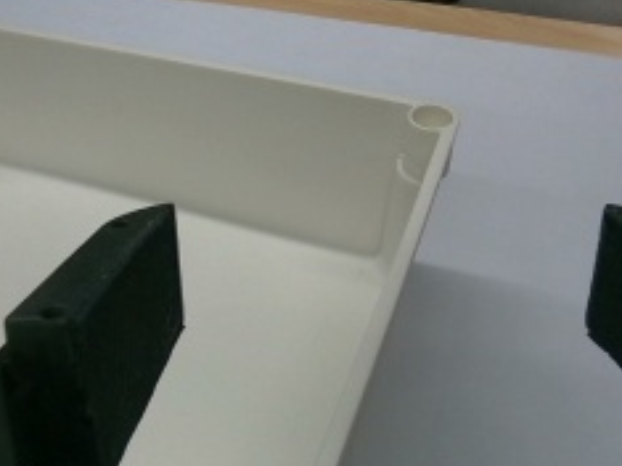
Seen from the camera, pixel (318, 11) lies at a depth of 49 centimeters.
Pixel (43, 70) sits 27 centimeters from the camera.
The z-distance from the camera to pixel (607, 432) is 20 centimeters.
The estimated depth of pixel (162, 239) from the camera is 9 centimeters.
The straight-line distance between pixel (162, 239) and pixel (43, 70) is 22 centimeters.
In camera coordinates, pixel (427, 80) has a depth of 37 centimeters.
